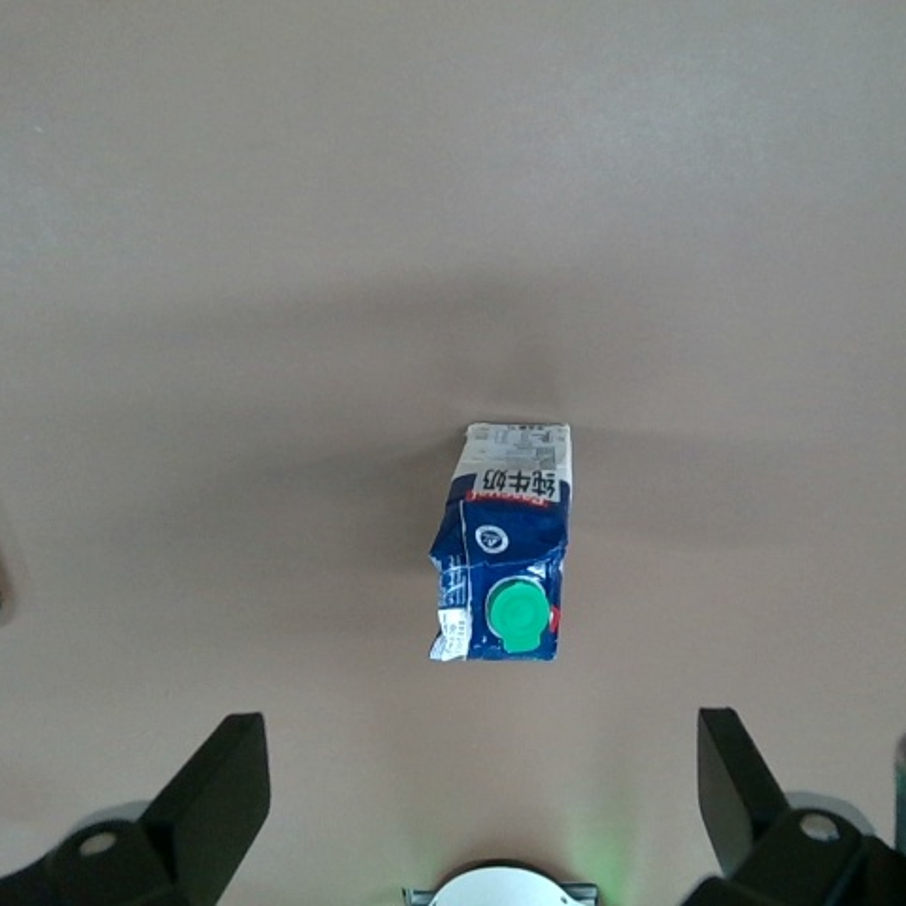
The physical width of the carton @ <510, 548> comes out to 7 cm.
The distance between the camera and the carton @ <510, 548> comes out to 38 cm.
